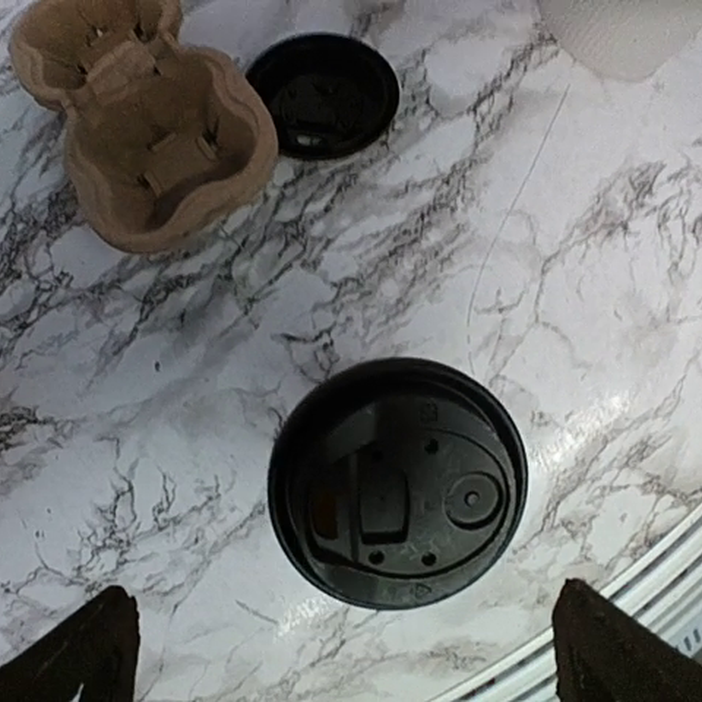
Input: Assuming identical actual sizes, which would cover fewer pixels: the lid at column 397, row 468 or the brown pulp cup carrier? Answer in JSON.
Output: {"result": "the brown pulp cup carrier"}
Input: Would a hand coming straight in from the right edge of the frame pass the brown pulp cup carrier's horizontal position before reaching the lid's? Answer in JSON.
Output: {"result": "no"}
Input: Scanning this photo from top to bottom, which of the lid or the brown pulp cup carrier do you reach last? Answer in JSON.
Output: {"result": "the lid"}
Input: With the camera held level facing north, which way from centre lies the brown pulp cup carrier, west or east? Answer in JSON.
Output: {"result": "west"}
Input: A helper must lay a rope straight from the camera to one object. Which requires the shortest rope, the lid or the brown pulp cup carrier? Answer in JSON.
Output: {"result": "the lid"}
